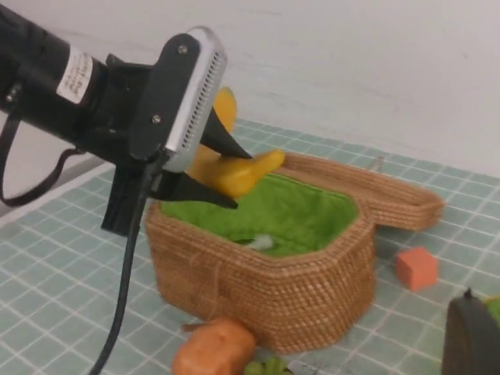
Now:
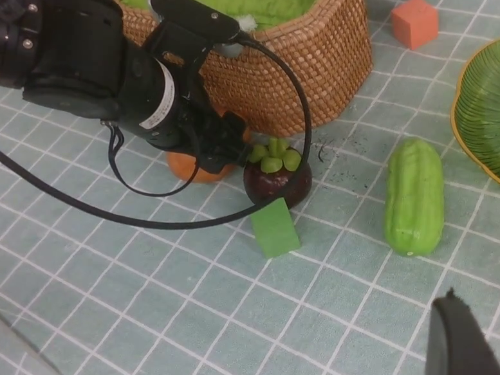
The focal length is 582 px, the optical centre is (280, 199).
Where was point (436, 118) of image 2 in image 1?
[429, 361]
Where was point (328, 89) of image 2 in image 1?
[330, 316]
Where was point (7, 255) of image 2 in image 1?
out of view
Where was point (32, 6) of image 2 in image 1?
moved
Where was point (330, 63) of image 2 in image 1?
[336, 294]
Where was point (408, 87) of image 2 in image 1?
[405, 326]
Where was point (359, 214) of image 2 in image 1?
out of view
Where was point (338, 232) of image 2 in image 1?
out of view
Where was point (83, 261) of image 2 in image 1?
out of view
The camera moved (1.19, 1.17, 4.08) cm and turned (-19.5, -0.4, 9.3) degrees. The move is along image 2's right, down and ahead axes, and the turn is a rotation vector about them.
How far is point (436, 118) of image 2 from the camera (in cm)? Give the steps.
Match in image 1: (429, 361)
Lens distortion: small
Without the rotation = (429, 361) rotated by (19.5, 0.4, -9.3) degrees = (437, 134)
Shift in y = 134 − 118 = 16 px
Pixels from centre = 134 − 199 = -65 px
Depth = (focal length × move down − pixels from centre × move ahead) / shift = (582 × 1.17 − (-65) × 4.08) / 16 = (680.94 − (-265.2)) / 16 = 946.14 / 16 = 59.1 cm
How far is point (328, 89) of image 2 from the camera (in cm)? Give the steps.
Match in image 1: (330, 316)
Lens distortion: small
Without the rotation = (330, 316) rotated by (19.5, 0.4, -9.3) degrees = (336, 107)
Shift in y = 107 − 89 = 18 px
Pixels from centre = 107 − 199 = -92 px
Depth = (focal length × move down − pixels from centre × move ahead) / shift = (582 × 1.17 − (-92) × 4.08) / 18 = (680.94 − (-375.36)) / 18 = 1056.3 / 18 = 58.7 cm
